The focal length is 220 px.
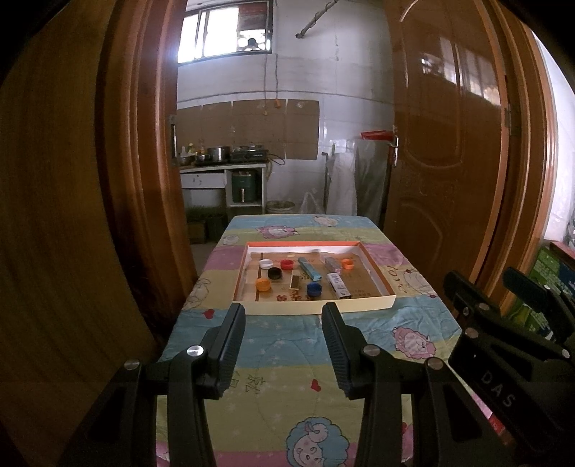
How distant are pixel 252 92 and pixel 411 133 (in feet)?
5.650

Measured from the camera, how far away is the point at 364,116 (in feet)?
6.414

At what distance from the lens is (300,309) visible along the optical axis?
14.68 inches

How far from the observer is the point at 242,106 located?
6.223 feet

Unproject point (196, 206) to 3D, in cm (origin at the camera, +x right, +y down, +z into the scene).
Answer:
(-91.4, -46.4, 212.3)

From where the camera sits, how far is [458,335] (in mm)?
302

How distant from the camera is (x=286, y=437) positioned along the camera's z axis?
0.190 meters

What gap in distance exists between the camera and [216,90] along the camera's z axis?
1.795 meters

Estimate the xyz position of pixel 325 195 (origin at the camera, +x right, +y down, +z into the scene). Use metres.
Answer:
(0.425, -0.590, 2.265)

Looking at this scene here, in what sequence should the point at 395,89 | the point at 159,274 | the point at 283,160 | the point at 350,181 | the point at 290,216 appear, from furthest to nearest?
1. the point at 283,160
2. the point at 350,181
3. the point at 395,89
4. the point at 290,216
5. the point at 159,274

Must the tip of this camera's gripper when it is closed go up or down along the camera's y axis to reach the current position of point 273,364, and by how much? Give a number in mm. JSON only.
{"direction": "down", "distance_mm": 128}

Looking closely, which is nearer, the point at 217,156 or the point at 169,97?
the point at 169,97

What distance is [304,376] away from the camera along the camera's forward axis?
0.887ft

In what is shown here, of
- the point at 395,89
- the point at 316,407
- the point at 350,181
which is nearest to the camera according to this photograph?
the point at 316,407

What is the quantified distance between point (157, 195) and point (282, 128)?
208.1 centimetres

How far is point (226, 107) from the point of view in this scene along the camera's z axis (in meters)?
1.895

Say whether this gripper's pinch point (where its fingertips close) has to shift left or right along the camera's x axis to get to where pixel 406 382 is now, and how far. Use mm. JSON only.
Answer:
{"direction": "right", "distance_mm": 46}

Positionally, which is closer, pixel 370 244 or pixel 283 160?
pixel 370 244

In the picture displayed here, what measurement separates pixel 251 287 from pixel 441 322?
1.301ft

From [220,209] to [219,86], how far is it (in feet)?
4.506

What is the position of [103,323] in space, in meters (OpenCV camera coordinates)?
(-0.217, 0.087, 0.188)

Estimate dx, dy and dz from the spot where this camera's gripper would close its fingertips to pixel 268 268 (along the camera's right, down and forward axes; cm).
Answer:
(-3.7, 0.4, 36.9)

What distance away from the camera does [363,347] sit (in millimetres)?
79

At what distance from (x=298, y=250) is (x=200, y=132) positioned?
2.127 m

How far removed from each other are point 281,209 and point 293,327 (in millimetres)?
1785

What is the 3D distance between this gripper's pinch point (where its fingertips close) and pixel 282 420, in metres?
0.189
